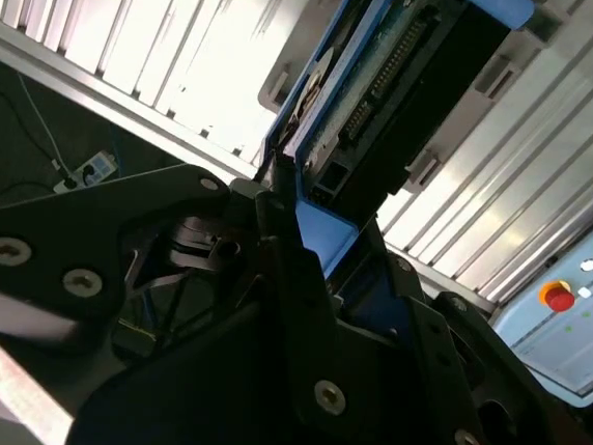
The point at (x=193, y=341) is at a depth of 2.8in.
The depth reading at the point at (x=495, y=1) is 3.6in.
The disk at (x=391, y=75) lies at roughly 4.3in from the camera.
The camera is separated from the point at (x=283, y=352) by 2.7in.
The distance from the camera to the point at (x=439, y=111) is 4.2in.
